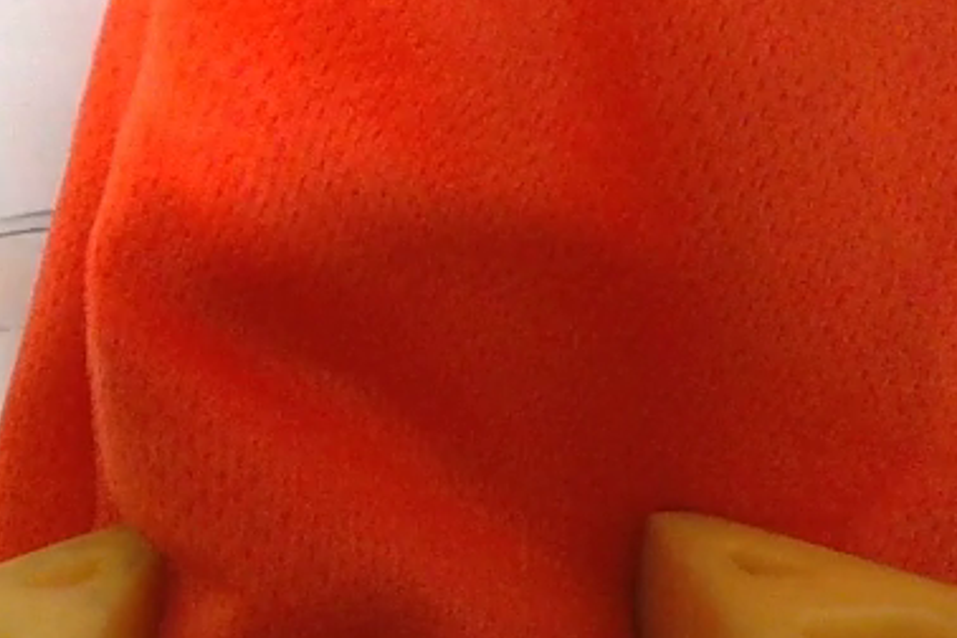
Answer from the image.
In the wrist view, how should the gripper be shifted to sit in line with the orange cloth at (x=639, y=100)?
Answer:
Right 19 millimetres, up 42 millimetres
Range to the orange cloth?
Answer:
Approx. 86 millimetres
